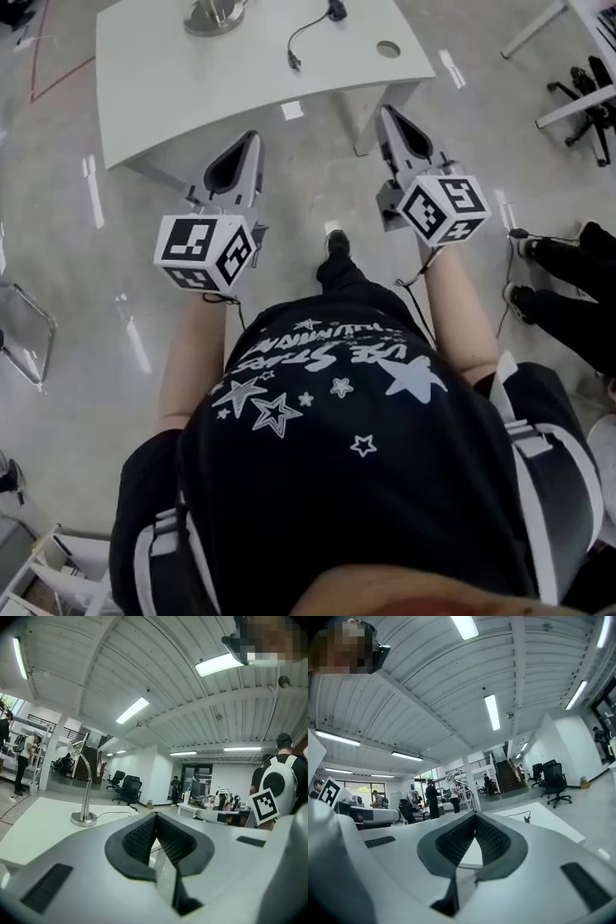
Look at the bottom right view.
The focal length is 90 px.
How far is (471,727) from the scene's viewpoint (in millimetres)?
2704

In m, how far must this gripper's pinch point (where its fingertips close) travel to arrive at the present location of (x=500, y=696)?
2.54

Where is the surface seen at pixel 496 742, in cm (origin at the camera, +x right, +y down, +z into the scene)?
(143.9, -121.0, 360.7)

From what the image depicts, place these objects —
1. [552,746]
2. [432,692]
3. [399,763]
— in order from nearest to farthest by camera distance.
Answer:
[432,692] < [552,746] < [399,763]

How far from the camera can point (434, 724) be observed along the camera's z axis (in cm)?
232.6

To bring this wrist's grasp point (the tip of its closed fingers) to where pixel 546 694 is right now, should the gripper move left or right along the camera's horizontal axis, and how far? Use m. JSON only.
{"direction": "right", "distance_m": 2.296}

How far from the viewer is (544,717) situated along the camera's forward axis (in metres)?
2.26

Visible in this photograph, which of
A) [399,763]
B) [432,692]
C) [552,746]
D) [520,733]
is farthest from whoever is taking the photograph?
[399,763]

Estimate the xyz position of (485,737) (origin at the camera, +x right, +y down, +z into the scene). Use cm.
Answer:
(91.5, -133.3, 345.1)

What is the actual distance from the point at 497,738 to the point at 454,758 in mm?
2201

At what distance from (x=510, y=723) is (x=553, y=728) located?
1542mm

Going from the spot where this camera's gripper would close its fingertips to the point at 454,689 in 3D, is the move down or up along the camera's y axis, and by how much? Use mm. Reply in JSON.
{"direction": "up", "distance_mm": 1632}

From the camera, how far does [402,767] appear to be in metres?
4.55

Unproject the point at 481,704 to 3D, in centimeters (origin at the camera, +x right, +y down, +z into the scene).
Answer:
(43.8, -160.9, 190.0)

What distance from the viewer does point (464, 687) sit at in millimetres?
1423

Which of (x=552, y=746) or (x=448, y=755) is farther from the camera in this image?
(x=448, y=755)

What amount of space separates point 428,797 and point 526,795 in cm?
377.7

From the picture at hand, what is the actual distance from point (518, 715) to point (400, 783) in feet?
23.39

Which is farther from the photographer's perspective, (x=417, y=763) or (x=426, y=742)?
(x=417, y=763)

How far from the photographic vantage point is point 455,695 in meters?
1.59

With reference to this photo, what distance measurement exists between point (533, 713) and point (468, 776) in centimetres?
356.4

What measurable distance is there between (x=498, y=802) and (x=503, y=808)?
1.394 ft

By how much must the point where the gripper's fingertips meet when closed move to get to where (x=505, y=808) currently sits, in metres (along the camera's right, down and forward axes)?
(1.589, 1.426, 2.896)

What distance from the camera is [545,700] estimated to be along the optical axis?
5.252 ft

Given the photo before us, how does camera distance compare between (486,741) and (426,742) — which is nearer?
(426,742)

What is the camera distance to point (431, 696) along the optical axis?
1.51 meters

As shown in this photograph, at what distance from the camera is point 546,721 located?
2.20 metres
